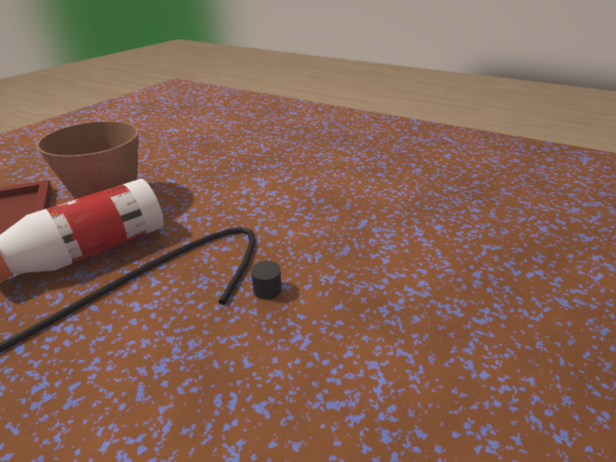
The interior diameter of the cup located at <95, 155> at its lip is 3.0 inches.
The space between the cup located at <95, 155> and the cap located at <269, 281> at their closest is 6.3 inches.
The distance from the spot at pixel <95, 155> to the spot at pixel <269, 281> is 7.1 inches.
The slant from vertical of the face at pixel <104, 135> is 13 deg.
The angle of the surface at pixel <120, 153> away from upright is 11 deg.
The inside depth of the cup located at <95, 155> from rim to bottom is 2.2 inches.
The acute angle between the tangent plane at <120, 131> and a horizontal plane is 78 deg.
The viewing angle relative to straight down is 55 deg.
